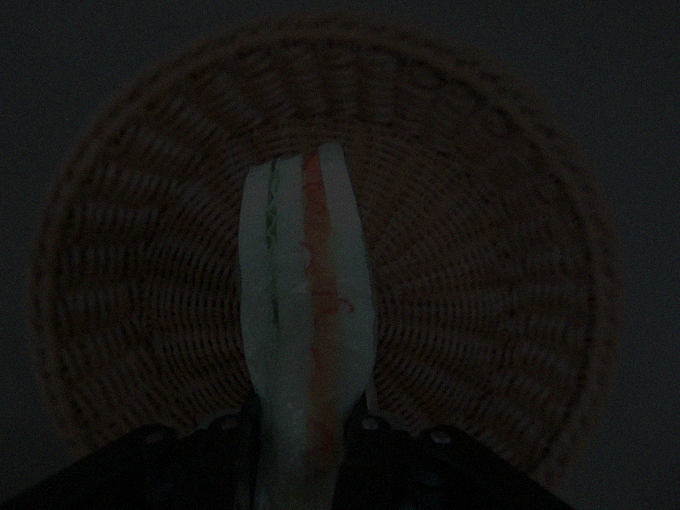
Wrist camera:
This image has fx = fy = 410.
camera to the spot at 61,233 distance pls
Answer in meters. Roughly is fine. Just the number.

0.19

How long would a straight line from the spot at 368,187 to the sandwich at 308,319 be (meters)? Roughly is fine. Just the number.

0.11

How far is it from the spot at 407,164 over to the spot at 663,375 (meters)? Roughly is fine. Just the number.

0.22

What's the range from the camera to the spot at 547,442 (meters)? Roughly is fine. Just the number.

0.21

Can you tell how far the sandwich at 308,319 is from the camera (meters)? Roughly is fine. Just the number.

0.14

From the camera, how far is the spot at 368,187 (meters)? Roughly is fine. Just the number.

0.23

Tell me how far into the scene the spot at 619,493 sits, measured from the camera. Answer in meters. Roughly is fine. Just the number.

0.28

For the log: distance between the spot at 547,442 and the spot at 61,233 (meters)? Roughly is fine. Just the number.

0.26

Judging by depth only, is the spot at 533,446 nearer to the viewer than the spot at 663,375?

yes

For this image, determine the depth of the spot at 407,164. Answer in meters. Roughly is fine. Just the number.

0.23

